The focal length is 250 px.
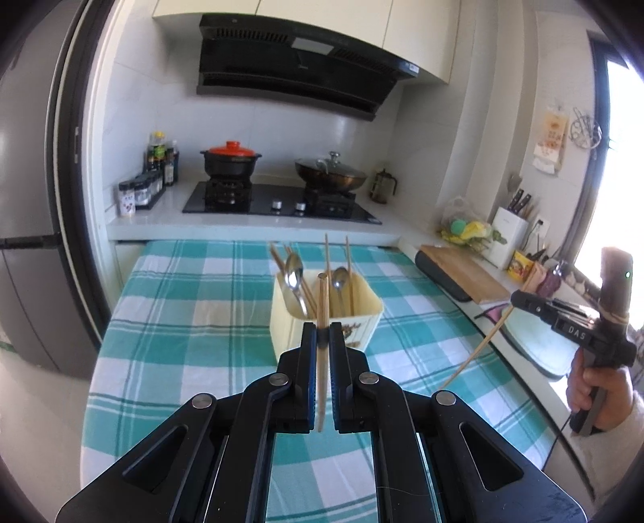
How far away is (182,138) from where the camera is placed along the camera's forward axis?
934 millimetres

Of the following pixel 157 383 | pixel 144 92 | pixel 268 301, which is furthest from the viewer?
pixel 144 92

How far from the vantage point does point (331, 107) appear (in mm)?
1013

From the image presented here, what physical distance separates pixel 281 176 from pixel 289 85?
473mm

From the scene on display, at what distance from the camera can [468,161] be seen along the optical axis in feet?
3.032

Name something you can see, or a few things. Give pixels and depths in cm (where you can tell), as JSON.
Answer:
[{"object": "cream utensil holder", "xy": [364, 318], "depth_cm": 36.1}, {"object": "table", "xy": [193, 322], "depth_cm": 42.6}, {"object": "knife block", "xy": [509, 235], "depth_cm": 81.8}, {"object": "wooden chopstick", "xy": [322, 306]}, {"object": "red lid", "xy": [232, 151], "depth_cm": 79.6}]

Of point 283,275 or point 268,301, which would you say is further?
point 268,301

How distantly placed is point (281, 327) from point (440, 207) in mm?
954

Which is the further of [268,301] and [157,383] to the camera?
[268,301]

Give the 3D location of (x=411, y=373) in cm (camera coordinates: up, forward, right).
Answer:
(-20.7, 42.8, 17.7)

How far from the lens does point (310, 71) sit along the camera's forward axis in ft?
2.712

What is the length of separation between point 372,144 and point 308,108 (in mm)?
420

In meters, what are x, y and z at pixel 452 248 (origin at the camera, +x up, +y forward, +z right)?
(0.070, 0.865, 0.515)

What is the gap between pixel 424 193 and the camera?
1.064m

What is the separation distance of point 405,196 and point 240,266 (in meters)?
0.924

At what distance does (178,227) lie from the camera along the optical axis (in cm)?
63.3

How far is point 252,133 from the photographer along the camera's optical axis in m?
1.052

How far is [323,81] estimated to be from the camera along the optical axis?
0.882m
